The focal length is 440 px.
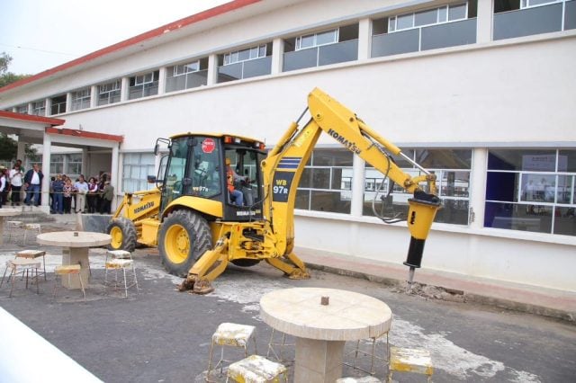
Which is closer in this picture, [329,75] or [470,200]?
[470,200]

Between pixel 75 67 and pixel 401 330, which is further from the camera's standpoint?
pixel 75 67

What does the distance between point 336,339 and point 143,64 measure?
55.4ft

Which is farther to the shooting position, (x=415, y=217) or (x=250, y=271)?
(x=250, y=271)

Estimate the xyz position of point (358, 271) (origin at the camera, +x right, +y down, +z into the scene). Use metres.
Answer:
(1.40, 1.59, 8.62)

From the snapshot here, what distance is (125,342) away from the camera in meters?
4.49

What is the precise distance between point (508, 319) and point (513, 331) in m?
0.64

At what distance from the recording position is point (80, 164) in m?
22.4

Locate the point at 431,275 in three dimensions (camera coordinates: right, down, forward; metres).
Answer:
(2.92, 1.71, 8.86)

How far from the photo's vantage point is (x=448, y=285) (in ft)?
25.7

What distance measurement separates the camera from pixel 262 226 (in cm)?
753

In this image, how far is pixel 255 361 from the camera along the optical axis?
3275 mm

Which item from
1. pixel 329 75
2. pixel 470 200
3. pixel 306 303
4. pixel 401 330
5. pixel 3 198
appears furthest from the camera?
pixel 3 198

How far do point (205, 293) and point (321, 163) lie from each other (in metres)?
5.96

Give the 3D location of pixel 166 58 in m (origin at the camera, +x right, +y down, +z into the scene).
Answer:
(-4.64, -5.05, 16.58)

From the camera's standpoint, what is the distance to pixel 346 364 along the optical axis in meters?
4.30

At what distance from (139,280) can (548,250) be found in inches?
294

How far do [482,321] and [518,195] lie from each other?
360 centimetres

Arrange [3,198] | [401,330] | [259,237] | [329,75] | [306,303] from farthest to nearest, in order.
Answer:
[3,198]
[329,75]
[259,237]
[401,330]
[306,303]

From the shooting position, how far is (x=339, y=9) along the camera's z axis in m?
11.4

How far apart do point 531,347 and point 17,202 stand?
60.4ft

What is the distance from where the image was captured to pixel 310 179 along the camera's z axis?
1177 cm

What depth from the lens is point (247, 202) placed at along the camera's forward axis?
7980mm
